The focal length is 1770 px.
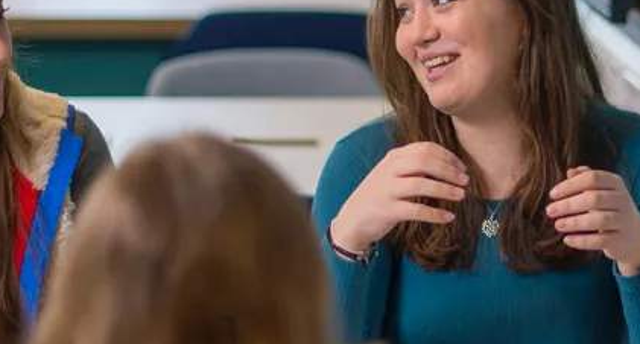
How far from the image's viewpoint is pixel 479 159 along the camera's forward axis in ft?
7.00

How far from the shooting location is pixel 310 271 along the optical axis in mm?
932

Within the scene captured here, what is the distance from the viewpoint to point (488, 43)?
6.79 ft

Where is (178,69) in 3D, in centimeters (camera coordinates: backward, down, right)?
(-371, -21, -30)

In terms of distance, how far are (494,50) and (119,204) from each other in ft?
3.89

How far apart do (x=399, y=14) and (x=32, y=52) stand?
8.72 feet

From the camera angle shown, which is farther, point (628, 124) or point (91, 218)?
point (628, 124)

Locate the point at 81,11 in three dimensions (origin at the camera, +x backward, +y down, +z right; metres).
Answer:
(-4.81, -0.43, -0.65)

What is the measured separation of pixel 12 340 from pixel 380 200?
51 cm

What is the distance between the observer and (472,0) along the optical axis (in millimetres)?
2081

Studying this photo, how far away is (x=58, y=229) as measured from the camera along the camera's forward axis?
2184 millimetres

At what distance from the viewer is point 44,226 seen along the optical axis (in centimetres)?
217

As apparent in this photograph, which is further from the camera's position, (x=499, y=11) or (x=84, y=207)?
(x=499, y=11)

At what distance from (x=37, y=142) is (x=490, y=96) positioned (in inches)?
22.5

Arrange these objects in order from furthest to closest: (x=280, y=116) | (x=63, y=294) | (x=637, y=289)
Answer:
(x=280, y=116)
(x=637, y=289)
(x=63, y=294)

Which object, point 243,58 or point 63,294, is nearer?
point 63,294

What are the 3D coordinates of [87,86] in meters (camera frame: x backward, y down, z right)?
(-4.86, -0.24, -0.64)

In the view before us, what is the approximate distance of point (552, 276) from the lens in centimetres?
208

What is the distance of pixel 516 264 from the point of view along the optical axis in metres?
2.06

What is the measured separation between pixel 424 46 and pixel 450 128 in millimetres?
130

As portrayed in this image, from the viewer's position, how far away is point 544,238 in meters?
2.06

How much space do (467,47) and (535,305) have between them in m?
0.31

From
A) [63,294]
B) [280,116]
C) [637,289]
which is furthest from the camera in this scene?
[280,116]
